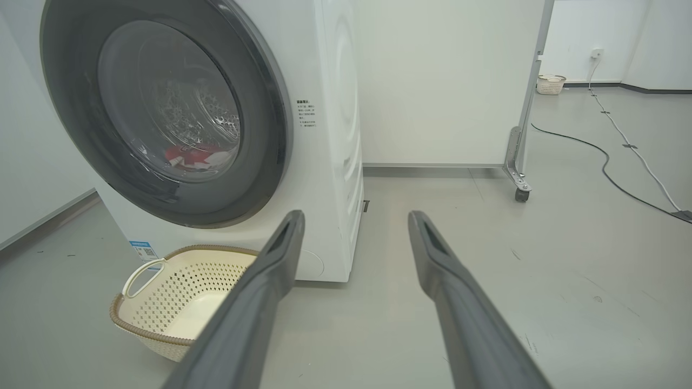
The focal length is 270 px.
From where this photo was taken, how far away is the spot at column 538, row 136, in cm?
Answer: approx. 147.0 cm
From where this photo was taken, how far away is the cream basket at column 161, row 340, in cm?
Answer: approx. 43.8 cm
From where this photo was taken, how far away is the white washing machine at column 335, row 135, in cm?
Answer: approx. 49.1 cm
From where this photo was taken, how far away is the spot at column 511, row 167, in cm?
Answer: approx. 100.7 cm
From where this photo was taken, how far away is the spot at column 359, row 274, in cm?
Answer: approx. 69.6 cm
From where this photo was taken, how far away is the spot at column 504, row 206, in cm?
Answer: approx. 90.1 cm
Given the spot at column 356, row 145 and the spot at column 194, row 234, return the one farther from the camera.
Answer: the spot at column 356, row 145
